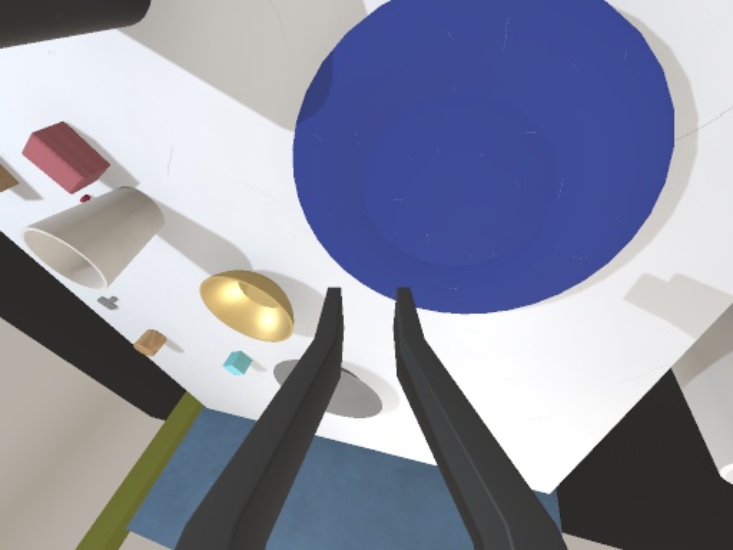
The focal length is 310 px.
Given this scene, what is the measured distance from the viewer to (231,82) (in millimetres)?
192

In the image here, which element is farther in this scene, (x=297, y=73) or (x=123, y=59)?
(x=123, y=59)

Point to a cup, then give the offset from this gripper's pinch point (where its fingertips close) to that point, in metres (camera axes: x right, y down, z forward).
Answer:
[95,237], offset (-0.212, -0.041, 0.133)

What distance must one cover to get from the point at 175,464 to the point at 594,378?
2.701ft

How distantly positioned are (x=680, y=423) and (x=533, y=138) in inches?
81.94

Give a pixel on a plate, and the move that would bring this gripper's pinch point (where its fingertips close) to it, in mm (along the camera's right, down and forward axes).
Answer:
(483,148), offset (66, -84, 69)

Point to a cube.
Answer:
(238, 363)

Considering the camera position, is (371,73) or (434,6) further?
(371,73)

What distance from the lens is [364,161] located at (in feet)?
0.656

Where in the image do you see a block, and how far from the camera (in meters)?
(65, 156), 0.244 meters

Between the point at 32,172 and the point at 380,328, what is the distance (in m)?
0.385

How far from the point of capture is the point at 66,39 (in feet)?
0.660

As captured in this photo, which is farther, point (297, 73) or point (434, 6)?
point (297, 73)

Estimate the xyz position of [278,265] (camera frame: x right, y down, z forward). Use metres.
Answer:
(-0.087, -0.009, 0.305)

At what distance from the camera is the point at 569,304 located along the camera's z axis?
0.241 meters

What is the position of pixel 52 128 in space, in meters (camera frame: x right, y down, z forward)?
(-0.247, -0.115, 0.242)

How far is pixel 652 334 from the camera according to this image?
24.0 centimetres

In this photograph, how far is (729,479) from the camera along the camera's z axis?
1.041 feet

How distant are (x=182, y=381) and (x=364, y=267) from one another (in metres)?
0.628

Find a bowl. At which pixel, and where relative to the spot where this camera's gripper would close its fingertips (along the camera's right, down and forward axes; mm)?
(249, 304), offset (-136, 22, 250)

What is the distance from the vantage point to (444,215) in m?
0.212

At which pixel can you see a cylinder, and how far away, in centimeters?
[151, 343], 49.7 centimeters

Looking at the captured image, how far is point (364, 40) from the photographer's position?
14.7cm
